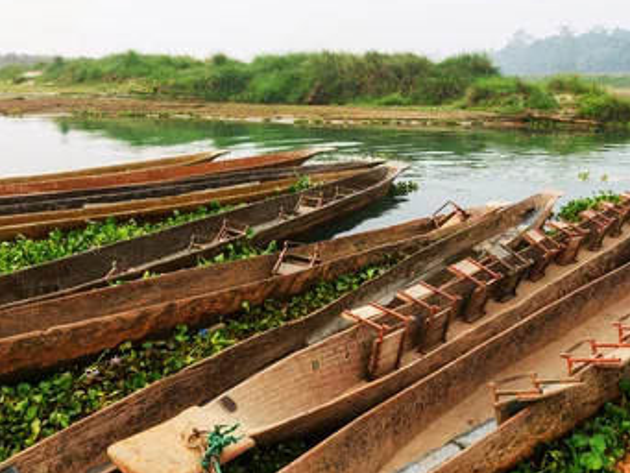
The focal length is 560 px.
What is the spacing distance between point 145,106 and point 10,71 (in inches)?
1359

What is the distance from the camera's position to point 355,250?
9130 millimetres

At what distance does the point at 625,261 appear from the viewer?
354 inches

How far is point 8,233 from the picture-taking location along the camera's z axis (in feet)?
30.4

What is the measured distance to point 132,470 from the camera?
3.41m

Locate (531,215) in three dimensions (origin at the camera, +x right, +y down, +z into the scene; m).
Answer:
(4.35, -0.42, 11.10)

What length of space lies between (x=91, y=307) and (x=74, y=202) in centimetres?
556

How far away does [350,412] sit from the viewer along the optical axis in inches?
178

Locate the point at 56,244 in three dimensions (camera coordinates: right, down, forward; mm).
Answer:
(-4173, 140, 9133)

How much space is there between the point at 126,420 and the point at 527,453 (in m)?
3.22

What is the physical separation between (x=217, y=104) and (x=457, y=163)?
27080 mm

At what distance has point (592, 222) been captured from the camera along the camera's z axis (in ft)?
32.2

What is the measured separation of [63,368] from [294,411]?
8.10ft

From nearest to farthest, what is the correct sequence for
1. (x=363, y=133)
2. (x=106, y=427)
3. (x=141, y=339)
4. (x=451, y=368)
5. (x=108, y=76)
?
(x=106, y=427), (x=451, y=368), (x=141, y=339), (x=363, y=133), (x=108, y=76)

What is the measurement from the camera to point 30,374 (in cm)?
542

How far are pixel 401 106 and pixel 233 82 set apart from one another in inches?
578

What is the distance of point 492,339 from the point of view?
17.6ft

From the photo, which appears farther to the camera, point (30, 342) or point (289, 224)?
point (289, 224)

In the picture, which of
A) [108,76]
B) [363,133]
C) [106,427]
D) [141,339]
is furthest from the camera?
[108,76]

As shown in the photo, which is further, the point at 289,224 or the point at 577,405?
the point at 289,224

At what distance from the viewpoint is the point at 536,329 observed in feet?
19.4

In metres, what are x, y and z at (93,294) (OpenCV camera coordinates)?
(-2.46, 0.65, 6.25)
